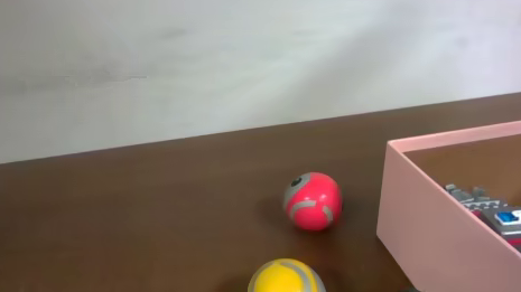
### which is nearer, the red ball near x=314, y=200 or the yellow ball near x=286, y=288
yellow ball

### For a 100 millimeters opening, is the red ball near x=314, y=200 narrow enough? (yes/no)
Yes.

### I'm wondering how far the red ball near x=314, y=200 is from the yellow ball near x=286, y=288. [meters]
0.121

